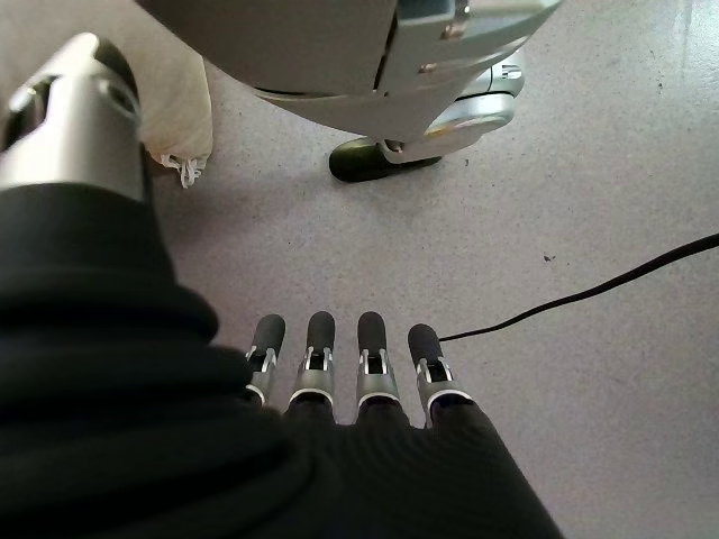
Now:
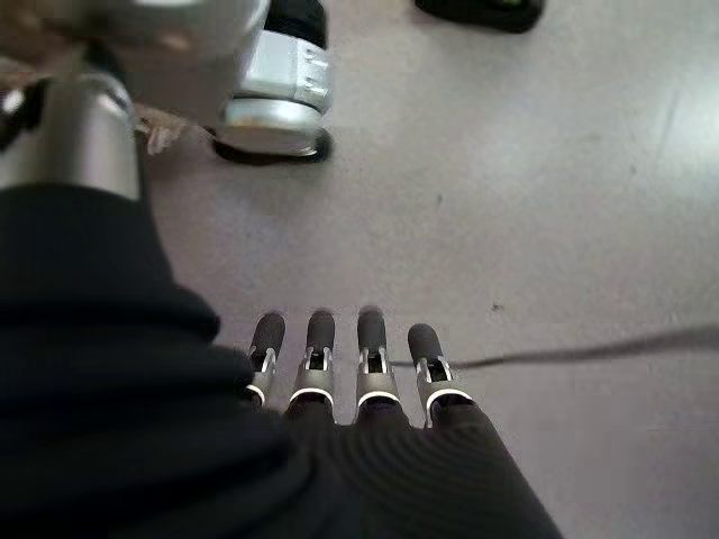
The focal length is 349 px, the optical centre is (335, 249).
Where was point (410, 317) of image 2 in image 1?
[462, 285]
